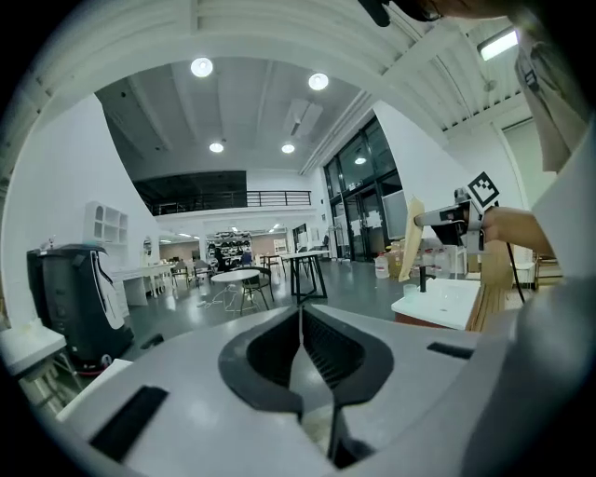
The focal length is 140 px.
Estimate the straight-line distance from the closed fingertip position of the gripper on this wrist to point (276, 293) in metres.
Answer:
2.850

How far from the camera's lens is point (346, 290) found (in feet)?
7.742

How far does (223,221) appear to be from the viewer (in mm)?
6186

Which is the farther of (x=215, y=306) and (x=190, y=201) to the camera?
(x=190, y=201)

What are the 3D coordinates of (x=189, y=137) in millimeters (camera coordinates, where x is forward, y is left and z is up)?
(4512, 4840, 4401)

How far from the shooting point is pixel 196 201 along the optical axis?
6.036 metres

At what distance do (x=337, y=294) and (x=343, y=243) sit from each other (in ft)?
12.753

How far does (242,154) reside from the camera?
20.125ft

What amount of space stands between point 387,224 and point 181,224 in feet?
26.065

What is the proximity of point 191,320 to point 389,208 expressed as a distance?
202.40 inches

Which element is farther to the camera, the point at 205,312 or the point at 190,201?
the point at 190,201

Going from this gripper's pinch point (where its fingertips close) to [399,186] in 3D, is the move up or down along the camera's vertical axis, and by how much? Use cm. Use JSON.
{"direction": "up", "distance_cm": 145.6}

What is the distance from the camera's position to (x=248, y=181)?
6.431 meters

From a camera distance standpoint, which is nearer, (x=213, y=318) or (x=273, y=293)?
(x=213, y=318)

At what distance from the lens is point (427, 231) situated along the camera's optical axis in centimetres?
242.5

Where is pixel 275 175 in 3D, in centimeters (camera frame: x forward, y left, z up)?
(691.6, 122.5, 317.0)

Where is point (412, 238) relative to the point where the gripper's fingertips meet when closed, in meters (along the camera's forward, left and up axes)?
(0.171, -0.260, 0.050)

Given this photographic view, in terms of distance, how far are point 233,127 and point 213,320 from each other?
22.327 ft

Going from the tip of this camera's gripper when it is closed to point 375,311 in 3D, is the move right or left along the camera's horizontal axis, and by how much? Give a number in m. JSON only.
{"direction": "right", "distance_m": 0.912}

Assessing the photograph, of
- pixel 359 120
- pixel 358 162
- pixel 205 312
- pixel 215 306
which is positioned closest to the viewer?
pixel 205 312

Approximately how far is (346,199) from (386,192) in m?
1.730

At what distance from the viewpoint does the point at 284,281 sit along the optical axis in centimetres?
356.6

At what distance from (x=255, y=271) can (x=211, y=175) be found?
7.208m

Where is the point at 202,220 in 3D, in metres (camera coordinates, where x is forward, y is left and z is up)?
(5.373, 4.156, 0.701)

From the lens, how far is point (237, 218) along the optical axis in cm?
601.6

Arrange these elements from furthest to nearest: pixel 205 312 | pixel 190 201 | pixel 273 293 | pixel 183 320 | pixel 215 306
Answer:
pixel 190 201
pixel 273 293
pixel 215 306
pixel 205 312
pixel 183 320

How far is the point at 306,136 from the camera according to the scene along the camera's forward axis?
564.6 cm
